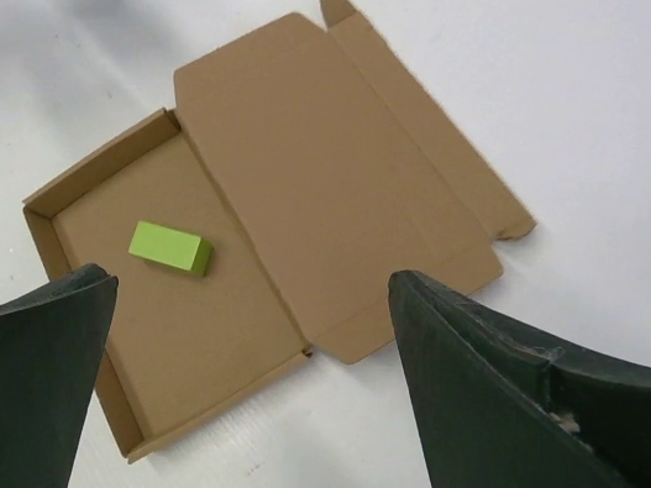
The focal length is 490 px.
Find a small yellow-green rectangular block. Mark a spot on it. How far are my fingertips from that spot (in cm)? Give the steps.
Where the fingertips would meet: at (249, 278), depth ~ 14.9 cm
Small yellow-green rectangular block: at (168, 246), depth ~ 33.2 cm
Forward = object depth - fingertip depth = 33.2 - 14.9 = 18.3 cm
Right of the fingertips ~ -5.8 cm
Down from the fingertips ~ 0.1 cm
Total distance = sqrt(forward**2 + right**2 + down**2) = sqrt(18.3**2 + (-5.8)**2 + 0.1**2) = 19.2 cm
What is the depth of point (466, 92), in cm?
33.4
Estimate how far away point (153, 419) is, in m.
0.330
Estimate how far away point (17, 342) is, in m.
0.091
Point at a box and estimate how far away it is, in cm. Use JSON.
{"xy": [303, 153], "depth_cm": 33.1}
